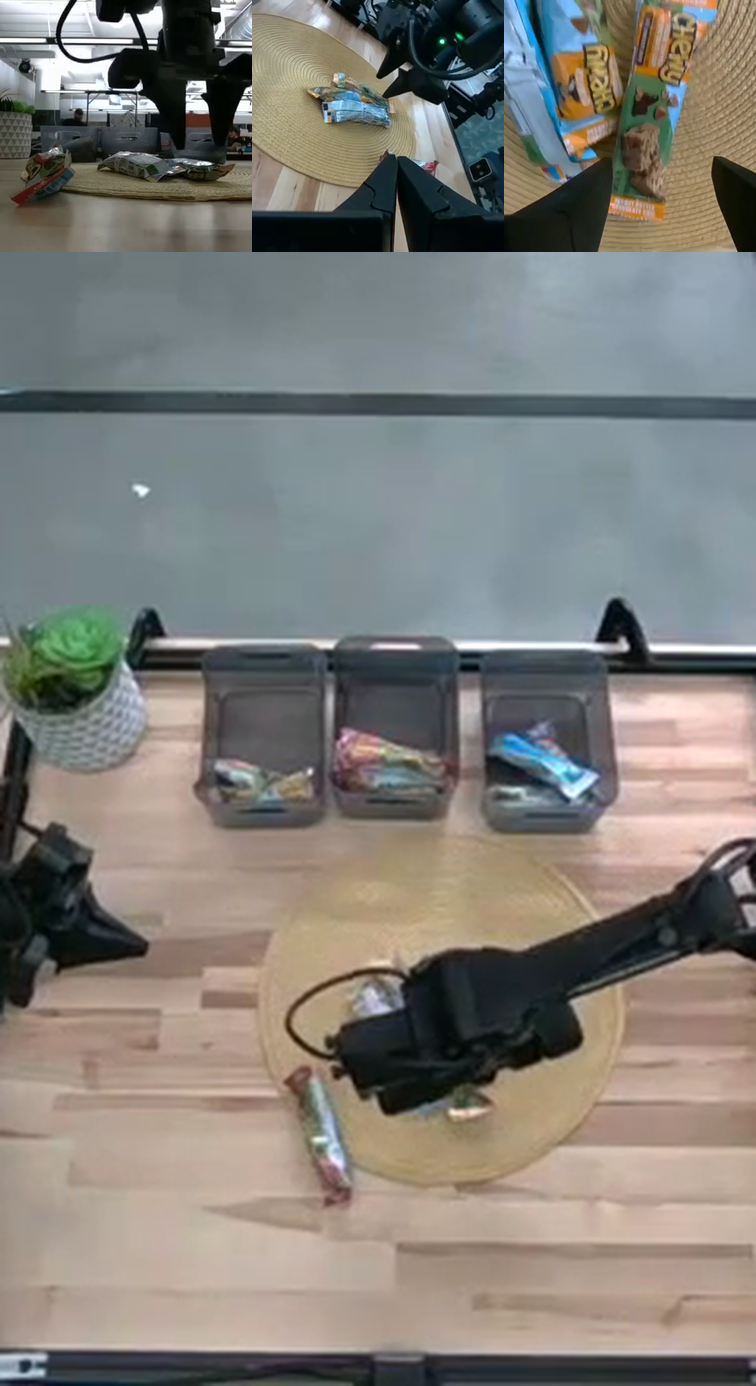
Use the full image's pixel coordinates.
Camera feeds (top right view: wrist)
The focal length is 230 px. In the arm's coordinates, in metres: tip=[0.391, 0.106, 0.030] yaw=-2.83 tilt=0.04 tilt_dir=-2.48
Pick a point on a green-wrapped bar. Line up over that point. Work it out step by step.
Green-wrapped bar: pixel (647, 120)
Going straight down, the gripper lands at: (657, 149)
Offset right in the image ≈ -0.006 m
Offset up in the image ≈ 0.018 m
Image right, in the arm's axes = (cos(yaw), sin(yaw)) = (cos(-2.83), sin(-2.83)) = (-0.952, -0.307)
Image up, in the arm's axes = (-sin(yaw), cos(yaw)) = (0.307, -0.952)
Move = offset right × image right + offset up × image up = -0.006 × (-0.952, -0.307) + 0.018 × (0.307, -0.952) = (0.011, -0.015) m
Goal = tip + move = (0.391, 0.106) + (0.011, -0.015) = (0.402, 0.091) m
Length of the move = √(0.011² + (-0.015)²) = 0.019 m
Already lined up (within 0.02 m)? 0.019 < 0.02, so yes
